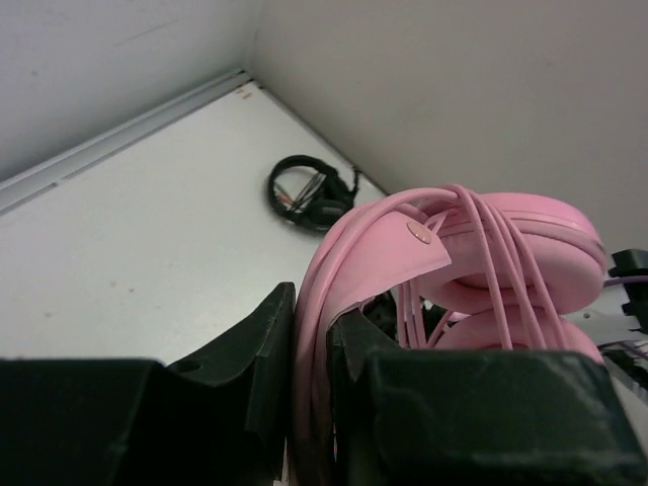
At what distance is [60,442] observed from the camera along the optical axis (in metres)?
0.030

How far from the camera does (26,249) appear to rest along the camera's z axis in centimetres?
56.2

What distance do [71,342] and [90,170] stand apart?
0.957ft

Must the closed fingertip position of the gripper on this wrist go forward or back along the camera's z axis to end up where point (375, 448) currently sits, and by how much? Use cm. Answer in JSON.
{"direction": "back", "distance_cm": 11.4}

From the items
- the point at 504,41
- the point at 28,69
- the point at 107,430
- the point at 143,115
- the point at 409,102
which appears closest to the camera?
the point at 107,430

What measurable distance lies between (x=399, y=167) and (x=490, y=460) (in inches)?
36.85

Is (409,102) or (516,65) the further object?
(409,102)

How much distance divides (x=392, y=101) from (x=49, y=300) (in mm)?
717

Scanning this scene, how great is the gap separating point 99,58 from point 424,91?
58.4 cm

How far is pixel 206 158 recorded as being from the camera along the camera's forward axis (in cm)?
76.9

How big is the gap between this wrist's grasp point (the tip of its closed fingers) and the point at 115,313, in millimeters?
526

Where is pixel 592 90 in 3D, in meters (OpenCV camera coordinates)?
(0.442, -0.262, 0.650)

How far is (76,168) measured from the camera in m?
0.657

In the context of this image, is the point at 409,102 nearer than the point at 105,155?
No

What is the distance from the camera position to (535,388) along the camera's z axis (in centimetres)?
3.2

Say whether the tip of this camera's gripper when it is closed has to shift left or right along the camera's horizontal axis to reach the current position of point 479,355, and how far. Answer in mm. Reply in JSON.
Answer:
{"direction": "right", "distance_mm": 19}

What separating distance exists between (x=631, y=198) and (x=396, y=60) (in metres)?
0.511

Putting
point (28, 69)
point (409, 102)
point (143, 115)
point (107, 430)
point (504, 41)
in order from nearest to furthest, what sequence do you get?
point (107, 430), point (28, 69), point (504, 41), point (143, 115), point (409, 102)

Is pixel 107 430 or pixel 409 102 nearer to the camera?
pixel 107 430

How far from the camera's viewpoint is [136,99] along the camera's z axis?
0.750 meters

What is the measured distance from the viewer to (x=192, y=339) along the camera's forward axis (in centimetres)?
60.2

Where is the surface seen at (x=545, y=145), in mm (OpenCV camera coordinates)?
(411, -194, 738)

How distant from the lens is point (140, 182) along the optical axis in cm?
68.5

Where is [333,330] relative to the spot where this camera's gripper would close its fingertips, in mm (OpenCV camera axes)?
(8, 4, -50)

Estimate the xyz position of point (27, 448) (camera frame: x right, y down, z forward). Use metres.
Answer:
(-0.023, 0.015, 0.030)

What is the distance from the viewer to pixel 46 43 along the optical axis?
0.529 meters

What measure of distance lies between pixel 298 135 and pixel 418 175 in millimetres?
293
